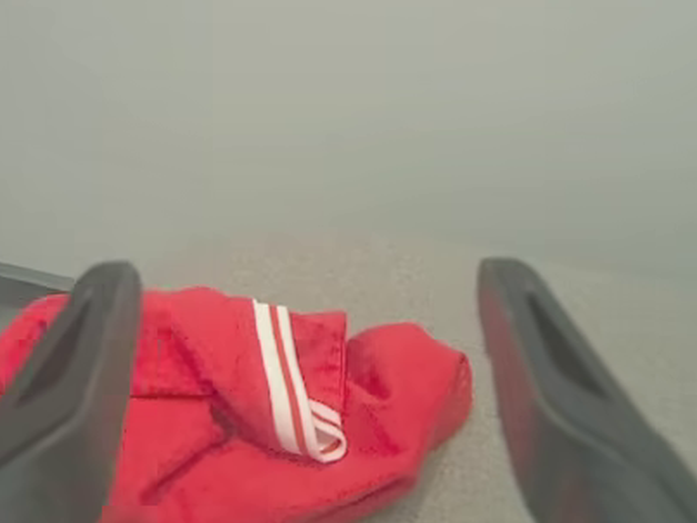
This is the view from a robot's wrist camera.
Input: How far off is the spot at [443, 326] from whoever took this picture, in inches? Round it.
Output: 18 in
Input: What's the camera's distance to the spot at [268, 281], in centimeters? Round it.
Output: 51 cm
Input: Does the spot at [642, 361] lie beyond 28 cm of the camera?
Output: Yep
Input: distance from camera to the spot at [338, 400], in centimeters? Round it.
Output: 34 cm
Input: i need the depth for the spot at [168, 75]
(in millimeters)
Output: 877 mm
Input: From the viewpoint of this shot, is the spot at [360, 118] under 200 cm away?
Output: Yep
